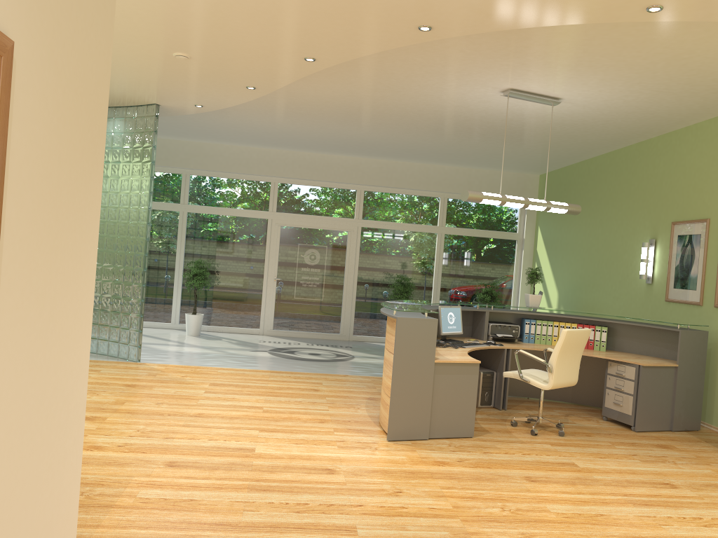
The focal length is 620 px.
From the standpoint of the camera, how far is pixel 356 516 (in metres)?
3.73

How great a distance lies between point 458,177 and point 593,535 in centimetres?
897

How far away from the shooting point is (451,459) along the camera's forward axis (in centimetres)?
498

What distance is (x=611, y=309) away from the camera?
9.08 metres

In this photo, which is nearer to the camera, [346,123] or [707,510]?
[707,510]

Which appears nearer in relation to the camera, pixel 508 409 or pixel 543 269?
pixel 508 409

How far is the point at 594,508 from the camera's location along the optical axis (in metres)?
4.15

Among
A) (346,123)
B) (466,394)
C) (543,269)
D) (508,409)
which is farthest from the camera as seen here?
(543,269)

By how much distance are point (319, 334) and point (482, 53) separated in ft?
23.9

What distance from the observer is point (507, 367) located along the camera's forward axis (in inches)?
273

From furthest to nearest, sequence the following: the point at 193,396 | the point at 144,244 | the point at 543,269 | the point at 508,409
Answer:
the point at 543,269
the point at 144,244
the point at 508,409
the point at 193,396

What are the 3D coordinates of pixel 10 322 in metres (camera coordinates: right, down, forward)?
(-1.17, 0.18, 2.08)

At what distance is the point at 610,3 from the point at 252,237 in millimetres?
8568

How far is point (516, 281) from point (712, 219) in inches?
212

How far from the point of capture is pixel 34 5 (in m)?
2.08

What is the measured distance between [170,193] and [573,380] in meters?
8.23

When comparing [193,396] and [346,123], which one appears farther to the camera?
[346,123]

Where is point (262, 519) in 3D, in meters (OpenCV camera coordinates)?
(-0.56, 1.44, 3.58)

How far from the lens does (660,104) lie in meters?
6.81

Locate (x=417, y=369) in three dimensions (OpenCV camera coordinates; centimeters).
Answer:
(51, 88, 543)

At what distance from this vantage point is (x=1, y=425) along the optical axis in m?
2.08

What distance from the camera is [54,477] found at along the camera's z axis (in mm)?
2613

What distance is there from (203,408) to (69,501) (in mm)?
3183
